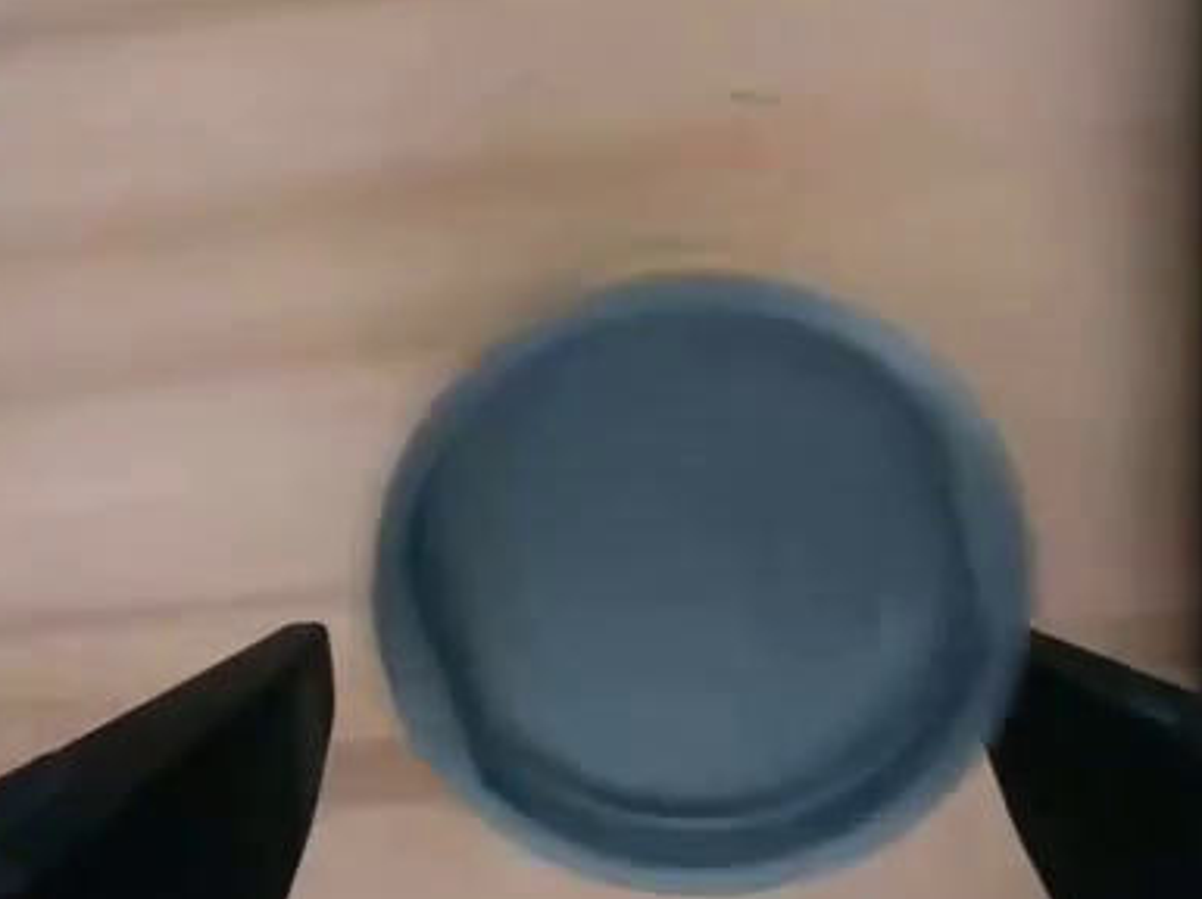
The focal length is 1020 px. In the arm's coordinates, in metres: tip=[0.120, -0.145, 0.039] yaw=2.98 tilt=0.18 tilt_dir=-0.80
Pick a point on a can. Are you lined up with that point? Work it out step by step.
Can: pixel (700, 560)
Where the gripper would land: (669, 658)
Error right in the picture ~ 0.003 m
Error up in the picture ~ 0.013 m
Picture right, in the arm's axes = (cos(yaw), sin(yaw)) = (cos(2.98), sin(2.98)) = (-0.987, 0.161)
Picture up, in the arm's axes = (-sin(yaw), cos(yaw)) = (-0.161, -0.987)
Move = error right * picture right + error up * picture up = 0.003 * (-0.987, 0.161) + 0.013 * (-0.161, -0.987) = (-0.005, -0.012) m
Goal = tip + move = (0.120, -0.145) + (-0.005, -0.012) = (0.115, -0.157) m
Length of the move = sqrt((-0.005)**2 + (-0.012)**2) = 0.013 m
Lined up (within 0.02 m)? 0.013 < 0.02, so yes
